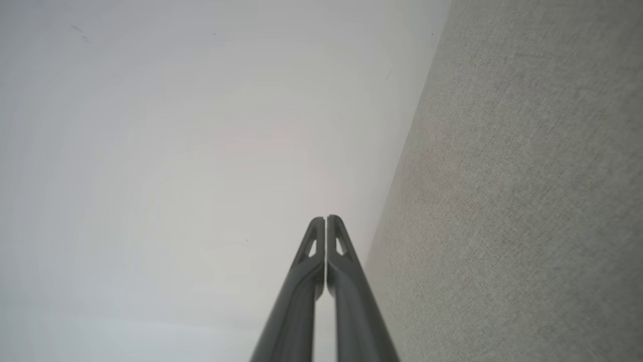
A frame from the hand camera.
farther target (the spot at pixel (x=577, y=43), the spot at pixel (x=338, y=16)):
The spot at pixel (x=338, y=16).
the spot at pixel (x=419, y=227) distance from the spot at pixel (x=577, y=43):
21.1 centimeters.
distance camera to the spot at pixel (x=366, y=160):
61.0 centimeters.
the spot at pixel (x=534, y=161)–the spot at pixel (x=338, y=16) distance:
44.7 centimeters.
